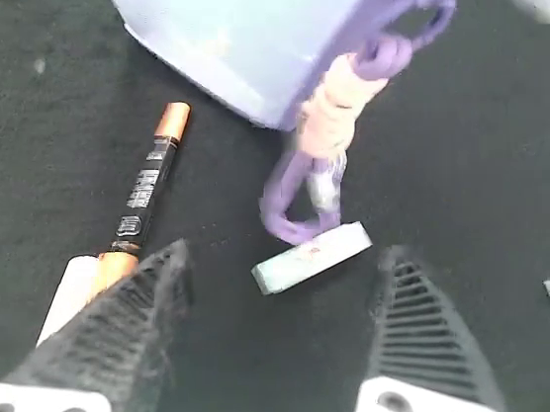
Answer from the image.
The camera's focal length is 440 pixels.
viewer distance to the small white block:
24 centimeters
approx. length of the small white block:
7 centimeters
